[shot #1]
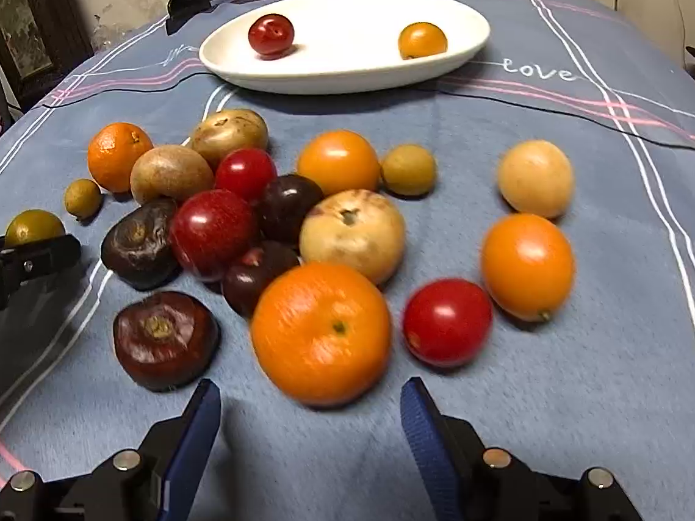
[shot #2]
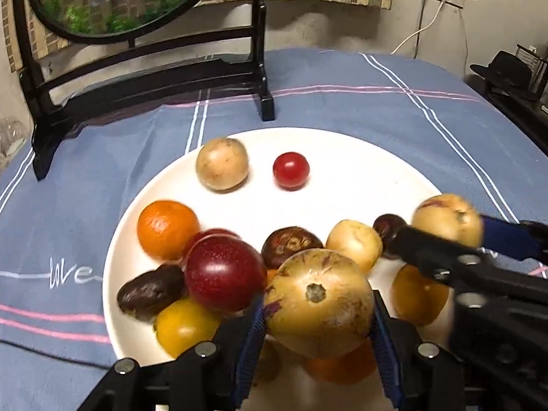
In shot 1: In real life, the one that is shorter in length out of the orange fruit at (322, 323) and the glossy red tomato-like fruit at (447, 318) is the glossy red tomato-like fruit.
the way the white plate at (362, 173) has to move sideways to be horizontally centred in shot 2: left.
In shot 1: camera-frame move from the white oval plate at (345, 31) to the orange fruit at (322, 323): 31 millimetres left, 267 millimetres down and 202 millimetres back
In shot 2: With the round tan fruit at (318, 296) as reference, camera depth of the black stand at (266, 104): farther.
